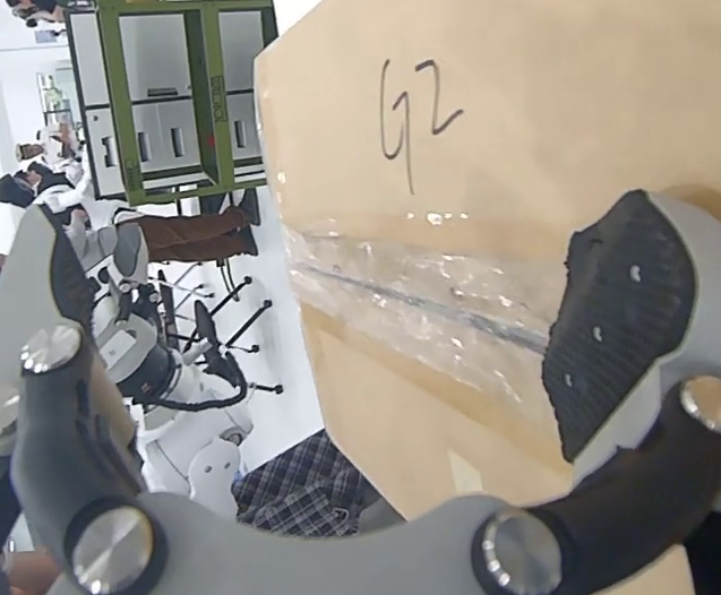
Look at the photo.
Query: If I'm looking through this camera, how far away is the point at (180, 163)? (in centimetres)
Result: 200.5 centimetres.
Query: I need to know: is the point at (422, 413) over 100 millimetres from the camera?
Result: Yes.
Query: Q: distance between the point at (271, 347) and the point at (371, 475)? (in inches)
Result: 126.6 inches.
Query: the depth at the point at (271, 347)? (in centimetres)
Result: 345.4 centimetres.
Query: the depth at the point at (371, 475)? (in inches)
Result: 11.8 inches.
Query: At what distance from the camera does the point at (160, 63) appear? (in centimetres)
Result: 180.4 centimetres.
